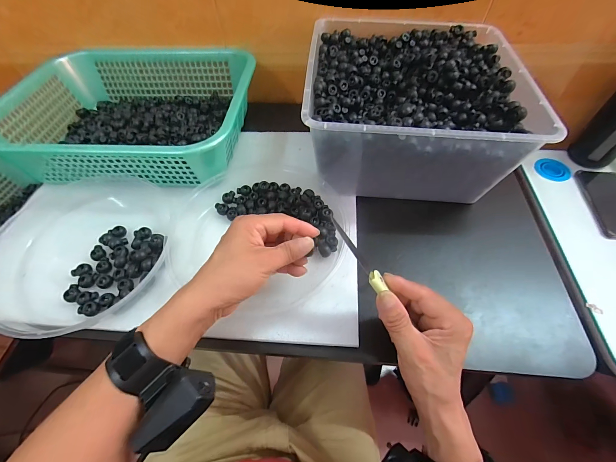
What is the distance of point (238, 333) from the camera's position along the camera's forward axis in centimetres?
33.8

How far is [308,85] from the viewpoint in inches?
14.60

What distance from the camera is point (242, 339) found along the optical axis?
33.6 cm

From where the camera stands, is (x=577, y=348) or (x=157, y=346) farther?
(x=577, y=348)

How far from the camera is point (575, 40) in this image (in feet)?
1.91

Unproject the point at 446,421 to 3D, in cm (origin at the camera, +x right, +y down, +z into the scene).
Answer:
(12.4, 17.1, 26.2)

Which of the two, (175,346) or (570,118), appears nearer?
(175,346)

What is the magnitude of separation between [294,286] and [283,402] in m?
0.23

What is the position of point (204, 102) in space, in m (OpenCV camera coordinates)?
(-0.203, -0.252, 0.572)

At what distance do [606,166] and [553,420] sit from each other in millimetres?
778

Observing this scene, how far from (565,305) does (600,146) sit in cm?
41.1

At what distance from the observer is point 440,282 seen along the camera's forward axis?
14.71 inches

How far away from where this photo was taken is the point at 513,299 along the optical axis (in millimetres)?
365

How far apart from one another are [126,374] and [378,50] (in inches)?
21.70

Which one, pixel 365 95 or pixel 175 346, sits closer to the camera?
pixel 175 346

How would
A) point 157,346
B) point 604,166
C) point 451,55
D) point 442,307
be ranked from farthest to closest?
point 604,166, point 451,55, point 442,307, point 157,346

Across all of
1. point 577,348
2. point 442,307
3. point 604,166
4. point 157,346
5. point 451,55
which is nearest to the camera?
point 157,346

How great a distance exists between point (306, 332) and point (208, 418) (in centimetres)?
24.0

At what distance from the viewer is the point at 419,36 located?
479 millimetres

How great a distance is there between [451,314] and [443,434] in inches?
4.23

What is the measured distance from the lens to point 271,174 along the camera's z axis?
47.9 cm

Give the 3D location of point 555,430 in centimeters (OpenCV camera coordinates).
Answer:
(75.2, 60.6, 88.4)

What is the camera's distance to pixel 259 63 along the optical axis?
55.8 cm
